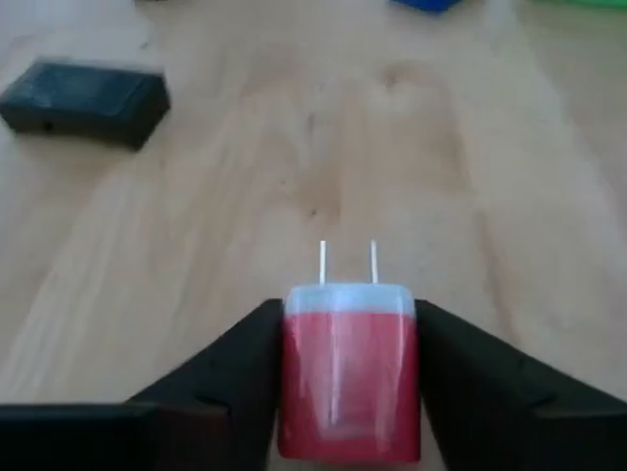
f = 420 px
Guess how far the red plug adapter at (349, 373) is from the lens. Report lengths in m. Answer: It's roughly 0.082 meters from the lens.
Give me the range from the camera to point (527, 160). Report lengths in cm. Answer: About 16.0 centimeters.
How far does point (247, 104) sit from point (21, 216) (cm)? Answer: Just about 9.8 centimeters.
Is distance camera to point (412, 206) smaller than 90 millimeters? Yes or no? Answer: No
